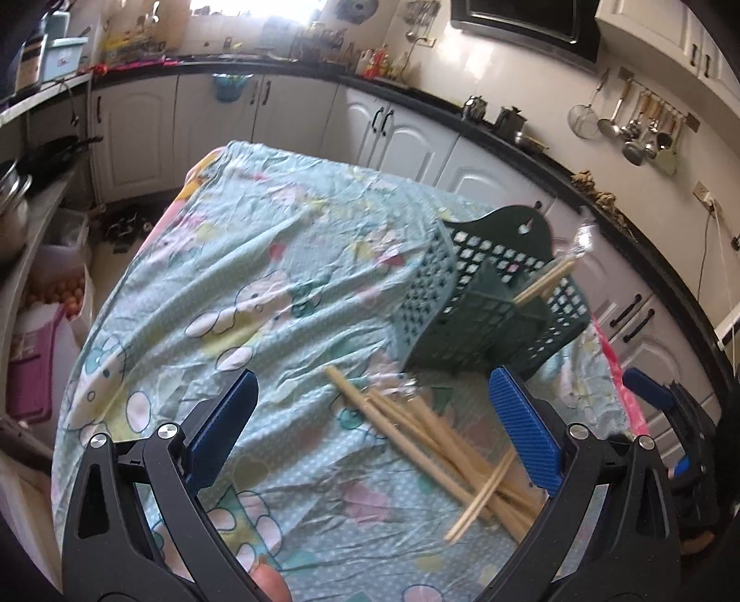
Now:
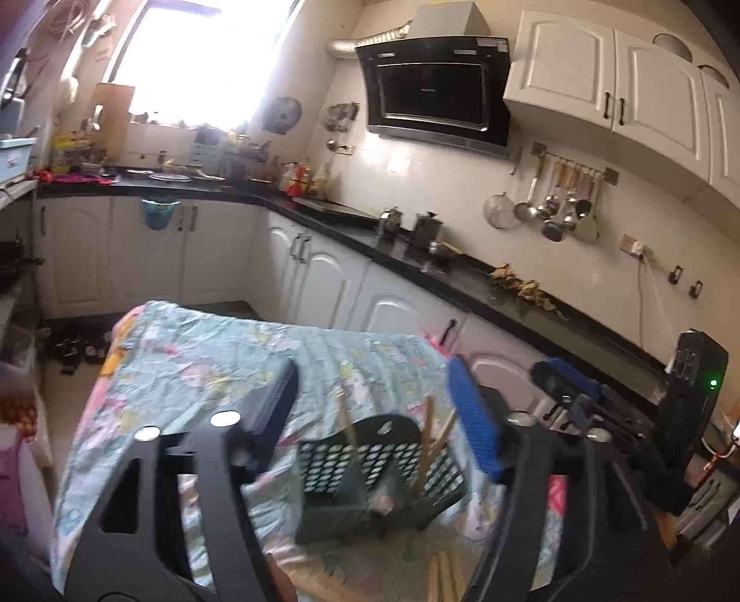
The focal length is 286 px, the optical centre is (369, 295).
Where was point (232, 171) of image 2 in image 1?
[306, 54]
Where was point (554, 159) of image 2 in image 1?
[640, 88]
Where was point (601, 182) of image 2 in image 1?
[682, 124]
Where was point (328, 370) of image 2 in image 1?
[427, 211]
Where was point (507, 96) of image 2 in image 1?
[599, 16]
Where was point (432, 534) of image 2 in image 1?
[533, 388]
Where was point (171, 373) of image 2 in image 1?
[260, 194]
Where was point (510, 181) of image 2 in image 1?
[596, 96]
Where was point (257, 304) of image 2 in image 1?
hidden
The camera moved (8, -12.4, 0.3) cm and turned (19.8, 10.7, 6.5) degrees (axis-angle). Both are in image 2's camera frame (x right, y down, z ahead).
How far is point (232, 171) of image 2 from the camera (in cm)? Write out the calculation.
Same point in image 1: (306, 54)
Lens distortion: too large to triangulate
Estimated depth ≈ 159.1 cm
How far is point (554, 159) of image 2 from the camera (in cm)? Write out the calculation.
Same point in image 1: (640, 88)
Lens distortion: too large to triangulate
Estimated depth ≈ 98.6 cm
